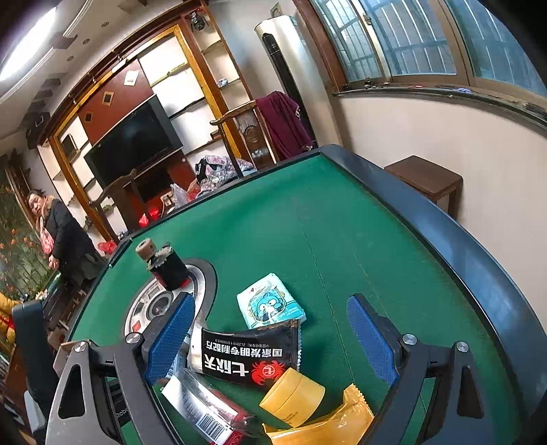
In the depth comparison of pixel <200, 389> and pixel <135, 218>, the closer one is pixel <200, 389>.
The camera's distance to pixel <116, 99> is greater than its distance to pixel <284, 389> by 135.7 cm.
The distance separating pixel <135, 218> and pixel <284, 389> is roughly 131.1 cm.
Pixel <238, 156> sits 205.1 cm from the camera.
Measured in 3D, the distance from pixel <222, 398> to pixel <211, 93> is 221.5 cm.
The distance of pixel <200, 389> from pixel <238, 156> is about 215.1 cm.
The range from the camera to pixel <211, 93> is 165.1 cm.
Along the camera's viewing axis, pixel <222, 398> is 13.7 cm out.
